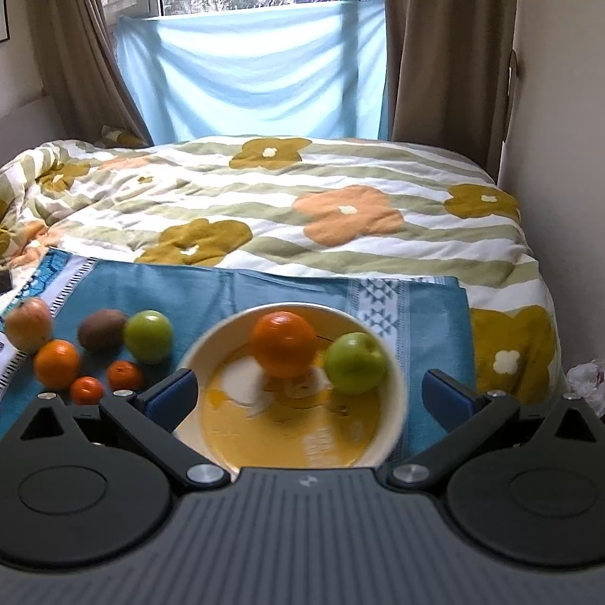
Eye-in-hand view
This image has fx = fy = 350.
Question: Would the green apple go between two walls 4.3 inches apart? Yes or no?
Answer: Yes

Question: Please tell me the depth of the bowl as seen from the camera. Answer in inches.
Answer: 10.4 inches

